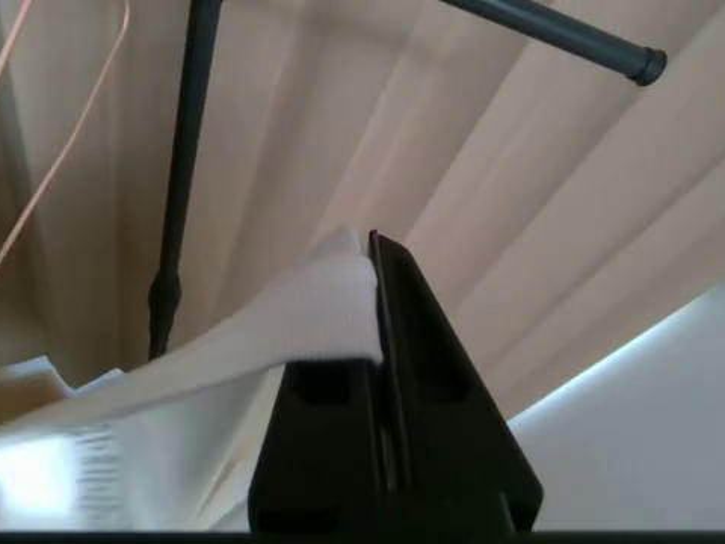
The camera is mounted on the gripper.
measured depth of the surface at <470, 324> = 1076 mm.
measured depth of the surface at <50, 142> = 680 mm.
measured depth of the surface at <604, 443> = 1128 mm.
measured depth of the surface at <659, 364> = 1042 mm.
measured depth of the surface at <626, 476> = 1065 mm.
measured depth of the surface at <342, 153> = 733 mm.
viewer distance to the surface at <675, 277> = 946 mm.
estimated 3D distance, the surface at <342, 153> to the surface at <659, 364> = 803 mm.
